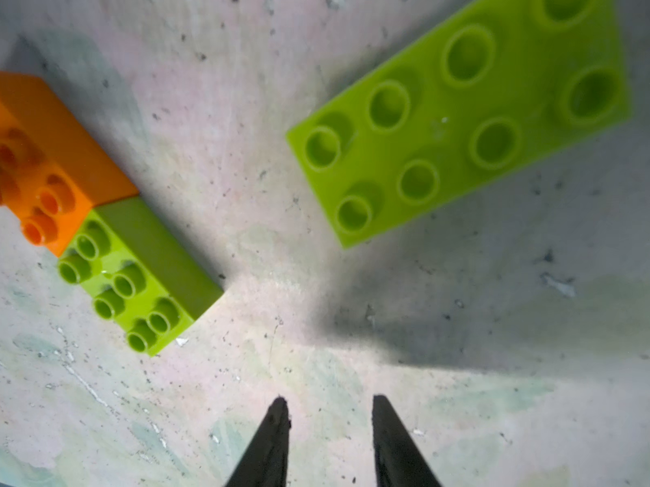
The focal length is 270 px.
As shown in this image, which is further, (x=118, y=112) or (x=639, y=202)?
(x=118, y=112)

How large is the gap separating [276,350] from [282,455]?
0.043m

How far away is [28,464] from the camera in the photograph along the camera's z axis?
0.228m

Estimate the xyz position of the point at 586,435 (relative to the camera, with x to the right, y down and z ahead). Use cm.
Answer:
(9.5, 6.5, 9.8)

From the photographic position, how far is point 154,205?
10.7 cm

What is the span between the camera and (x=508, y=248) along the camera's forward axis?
0.270ft

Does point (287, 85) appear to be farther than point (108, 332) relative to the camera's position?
No

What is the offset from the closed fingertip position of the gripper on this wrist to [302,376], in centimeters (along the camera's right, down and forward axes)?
(-1.0, 0.2, 2.6)

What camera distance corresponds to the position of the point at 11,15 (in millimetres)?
93

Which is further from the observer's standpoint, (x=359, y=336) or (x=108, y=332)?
(x=108, y=332)

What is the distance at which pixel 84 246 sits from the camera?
94mm

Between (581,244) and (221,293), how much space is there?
12.2cm

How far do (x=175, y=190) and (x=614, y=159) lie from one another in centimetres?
13.3

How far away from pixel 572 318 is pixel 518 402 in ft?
0.120

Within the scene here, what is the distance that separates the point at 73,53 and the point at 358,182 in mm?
108

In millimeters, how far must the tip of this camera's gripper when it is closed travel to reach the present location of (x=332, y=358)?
21

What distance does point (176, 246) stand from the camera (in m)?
0.107

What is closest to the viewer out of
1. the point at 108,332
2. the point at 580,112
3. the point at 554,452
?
the point at 580,112

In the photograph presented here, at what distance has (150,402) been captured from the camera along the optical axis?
0.155 m

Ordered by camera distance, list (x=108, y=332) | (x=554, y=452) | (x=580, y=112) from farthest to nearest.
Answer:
1. (x=108, y=332)
2. (x=554, y=452)
3. (x=580, y=112)

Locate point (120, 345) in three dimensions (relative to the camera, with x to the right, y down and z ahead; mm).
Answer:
(-108, 50, 142)

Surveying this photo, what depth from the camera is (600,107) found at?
5.3 centimetres

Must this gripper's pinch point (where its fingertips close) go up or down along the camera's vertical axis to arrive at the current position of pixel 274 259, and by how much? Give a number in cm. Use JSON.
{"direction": "up", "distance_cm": 4.7}

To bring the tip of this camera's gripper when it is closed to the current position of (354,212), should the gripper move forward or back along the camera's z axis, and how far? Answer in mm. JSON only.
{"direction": "back", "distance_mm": 24}

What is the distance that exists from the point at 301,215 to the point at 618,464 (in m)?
0.144

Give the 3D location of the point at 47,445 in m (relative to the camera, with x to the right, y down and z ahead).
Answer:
(-0.216, 0.146, 0.206)

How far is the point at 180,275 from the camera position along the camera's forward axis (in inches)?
4.04
